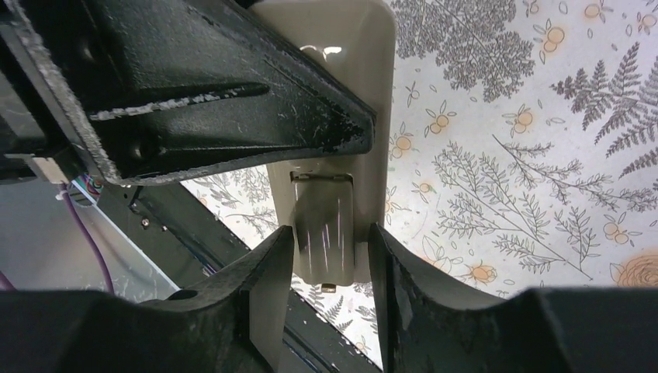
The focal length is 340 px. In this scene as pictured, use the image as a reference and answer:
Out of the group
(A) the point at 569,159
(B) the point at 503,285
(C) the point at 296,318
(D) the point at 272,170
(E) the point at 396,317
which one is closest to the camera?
(E) the point at 396,317

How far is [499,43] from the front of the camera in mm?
251

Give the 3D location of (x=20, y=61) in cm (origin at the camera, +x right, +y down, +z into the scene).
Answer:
(-7.6, -3.2, 8.2)

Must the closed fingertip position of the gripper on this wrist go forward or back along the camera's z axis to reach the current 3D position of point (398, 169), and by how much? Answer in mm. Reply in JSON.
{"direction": "forward", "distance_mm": 149}

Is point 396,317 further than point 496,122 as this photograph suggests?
No

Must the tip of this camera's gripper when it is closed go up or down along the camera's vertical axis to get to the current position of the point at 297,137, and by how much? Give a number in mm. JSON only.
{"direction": "up", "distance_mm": 35}

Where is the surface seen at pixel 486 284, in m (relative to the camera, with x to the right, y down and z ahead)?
(0.135, 0.083, 0.294)

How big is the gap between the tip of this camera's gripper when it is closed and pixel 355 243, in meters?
0.013

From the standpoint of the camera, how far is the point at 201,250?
0.401 m

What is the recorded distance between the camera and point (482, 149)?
0.271 metres

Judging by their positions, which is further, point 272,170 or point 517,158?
point 517,158

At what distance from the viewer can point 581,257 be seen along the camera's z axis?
263 millimetres

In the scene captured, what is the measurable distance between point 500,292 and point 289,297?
21.1 cm

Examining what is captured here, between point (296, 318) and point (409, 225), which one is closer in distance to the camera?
point (409, 225)

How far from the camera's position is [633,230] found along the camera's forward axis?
24.7cm

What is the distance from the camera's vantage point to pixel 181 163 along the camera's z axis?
0.347 ft

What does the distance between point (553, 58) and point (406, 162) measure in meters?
0.131

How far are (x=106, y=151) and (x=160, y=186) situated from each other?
0.339 metres

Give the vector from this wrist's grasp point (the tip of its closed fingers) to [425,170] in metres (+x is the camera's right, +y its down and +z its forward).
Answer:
(0.082, -0.035, 0.141)

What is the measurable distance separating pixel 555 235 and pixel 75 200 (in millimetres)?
571

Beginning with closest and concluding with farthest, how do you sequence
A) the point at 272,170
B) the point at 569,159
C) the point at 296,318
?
the point at 272,170 → the point at 569,159 → the point at 296,318

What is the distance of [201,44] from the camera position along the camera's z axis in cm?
9.0

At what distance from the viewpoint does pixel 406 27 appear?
271 millimetres

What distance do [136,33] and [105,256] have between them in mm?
481

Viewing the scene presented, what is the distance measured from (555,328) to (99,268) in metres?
0.573

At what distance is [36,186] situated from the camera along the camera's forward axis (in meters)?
0.487

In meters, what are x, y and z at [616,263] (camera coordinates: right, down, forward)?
(0.219, 0.056, 0.255)
